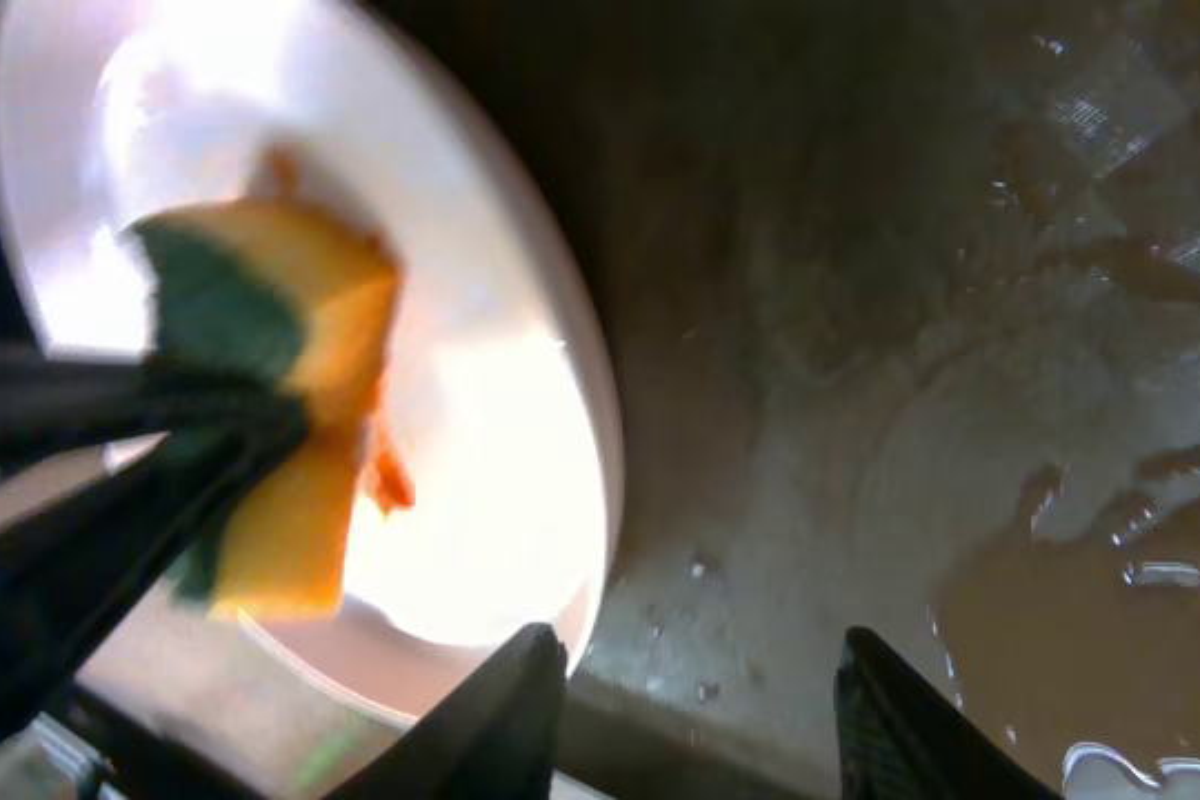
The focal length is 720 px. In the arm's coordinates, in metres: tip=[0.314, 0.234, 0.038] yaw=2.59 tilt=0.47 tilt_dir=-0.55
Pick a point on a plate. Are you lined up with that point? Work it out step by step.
Plate: pixel (154, 90)
Spot straight below the gripper: (806, 496)
Error right in the picture: about -0.158 m
Error up in the picture: about 0.067 m
Picture right, in the arm's axes = (cos(yaw), sin(yaw)) = (cos(2.59), sin(2.59)) = (-0.852, 0.524)
Picture up, in the arm's axes = (-sin(yaw), cos(yaw)) = (-0.524, -0.852)
Move = error right * picture right + error up * picture up = -0.158 * (-0.852, 0.524) + 0.067 * (-0.524, -0.852) = (0.100, -0.140) m
New position = tip + move = (0.314, 0.234) + (0.100, -0.140) = (0.414, 0.094) m
Length of the move = sqrt(0.100^2 + (-0.140)^2) = 0.172 m
Lined up (within 0.02 m)? 0.172 >= 0.02, so no
